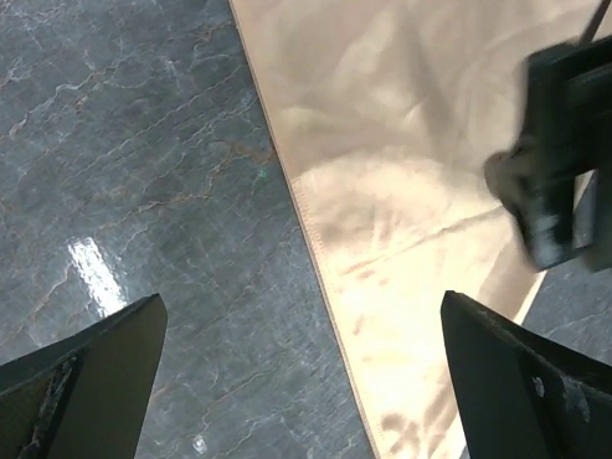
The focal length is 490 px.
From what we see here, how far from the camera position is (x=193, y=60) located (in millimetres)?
304

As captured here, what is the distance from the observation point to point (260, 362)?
335mm

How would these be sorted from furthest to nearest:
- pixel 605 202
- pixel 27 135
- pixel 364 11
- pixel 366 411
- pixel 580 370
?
pixel 366 411 → pixel 364 11 → pixel 27 135 → pixel 605 202 → pixel 580 370

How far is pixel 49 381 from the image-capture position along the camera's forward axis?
0.271ft

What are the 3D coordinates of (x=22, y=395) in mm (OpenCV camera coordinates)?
(-45, 26, 75)

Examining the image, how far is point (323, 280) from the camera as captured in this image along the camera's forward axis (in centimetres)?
34.1

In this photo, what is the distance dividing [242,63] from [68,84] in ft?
0.342

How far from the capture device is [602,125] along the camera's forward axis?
0.585 ft

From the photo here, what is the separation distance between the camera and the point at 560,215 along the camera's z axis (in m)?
0.225

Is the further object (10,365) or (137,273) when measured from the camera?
(137,273)

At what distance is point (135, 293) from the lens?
309 millimetres

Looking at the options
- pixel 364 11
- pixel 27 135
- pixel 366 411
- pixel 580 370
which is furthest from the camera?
pixel 366 411

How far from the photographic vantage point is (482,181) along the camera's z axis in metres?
0.368

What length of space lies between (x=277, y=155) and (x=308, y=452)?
0.708ft

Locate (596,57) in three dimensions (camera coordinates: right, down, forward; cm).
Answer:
(10.1, -6.0, 16.9)

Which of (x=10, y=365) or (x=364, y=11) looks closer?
(x=10, y=365)

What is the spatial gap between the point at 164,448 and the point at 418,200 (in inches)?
9.75

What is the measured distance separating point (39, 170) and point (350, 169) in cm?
19.5

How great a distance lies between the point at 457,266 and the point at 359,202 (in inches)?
3.72

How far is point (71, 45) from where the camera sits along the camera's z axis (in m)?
0.285

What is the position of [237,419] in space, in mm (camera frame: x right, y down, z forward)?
(-48, 133, 335)

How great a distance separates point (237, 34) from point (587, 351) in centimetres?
38.3

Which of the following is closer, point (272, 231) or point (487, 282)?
point (272, 231)
